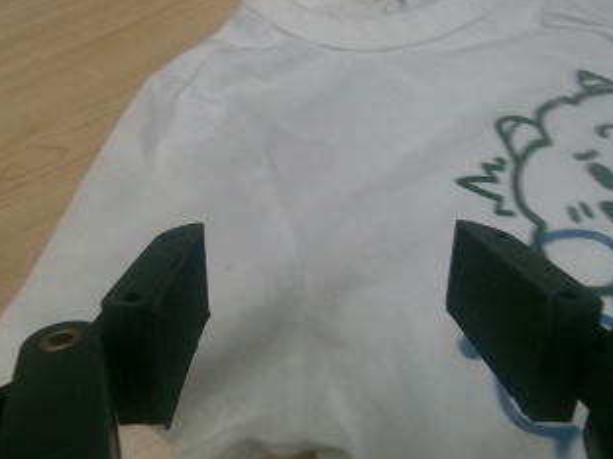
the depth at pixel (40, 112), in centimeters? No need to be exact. Approximately 20 centimeters.
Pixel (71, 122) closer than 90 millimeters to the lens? No.
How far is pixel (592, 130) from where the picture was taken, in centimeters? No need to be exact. Approximately 19 centimeters.
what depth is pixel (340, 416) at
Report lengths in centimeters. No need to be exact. Approximately 14 centimeters.
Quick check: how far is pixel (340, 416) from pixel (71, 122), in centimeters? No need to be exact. Approximately 17 centimeters.
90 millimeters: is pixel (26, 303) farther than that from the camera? Yes.
